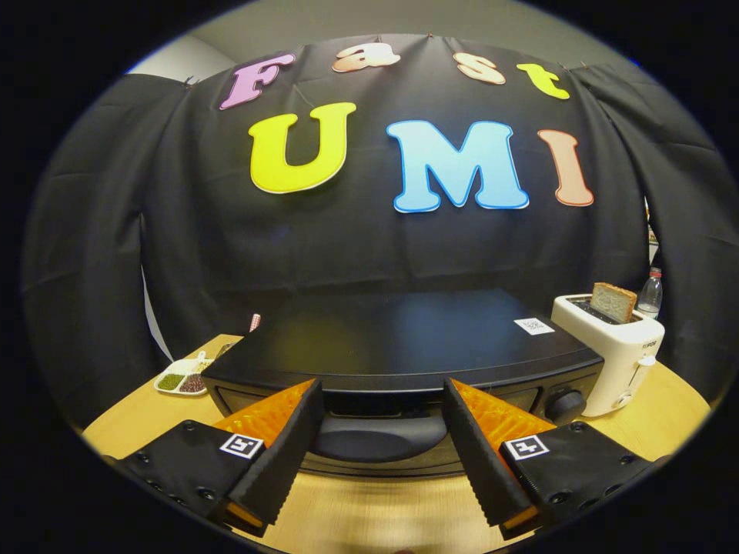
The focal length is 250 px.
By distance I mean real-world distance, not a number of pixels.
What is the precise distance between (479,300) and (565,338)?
0.135 meters

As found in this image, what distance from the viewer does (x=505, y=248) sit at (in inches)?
21.71

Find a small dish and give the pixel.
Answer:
(184, 378)

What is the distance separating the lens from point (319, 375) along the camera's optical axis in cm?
15.6

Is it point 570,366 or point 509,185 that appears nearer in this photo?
point 570,366

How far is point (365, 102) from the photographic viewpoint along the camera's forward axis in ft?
1.739

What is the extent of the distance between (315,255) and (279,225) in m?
0.137

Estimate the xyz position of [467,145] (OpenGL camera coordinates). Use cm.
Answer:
(24.2, 39.0, -51.3)

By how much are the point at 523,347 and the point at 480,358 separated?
0.041 m

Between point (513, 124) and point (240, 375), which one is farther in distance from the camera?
point (513, 124)

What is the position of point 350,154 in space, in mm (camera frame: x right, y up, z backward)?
(-54, 358, -559)

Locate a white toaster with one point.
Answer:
[618, 362]

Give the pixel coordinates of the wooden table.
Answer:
(660, 419)

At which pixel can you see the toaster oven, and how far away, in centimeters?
[399, 339], 20.3 centimeters

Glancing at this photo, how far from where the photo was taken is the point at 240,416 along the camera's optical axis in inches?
3.35

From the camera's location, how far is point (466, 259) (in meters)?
0.568

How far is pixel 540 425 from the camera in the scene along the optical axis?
6.7 cm

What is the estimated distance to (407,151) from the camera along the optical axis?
1.767ft

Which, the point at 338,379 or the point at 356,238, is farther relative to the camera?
the point at 356,238

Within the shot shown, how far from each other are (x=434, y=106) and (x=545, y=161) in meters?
0.357

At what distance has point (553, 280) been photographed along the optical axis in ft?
1.793
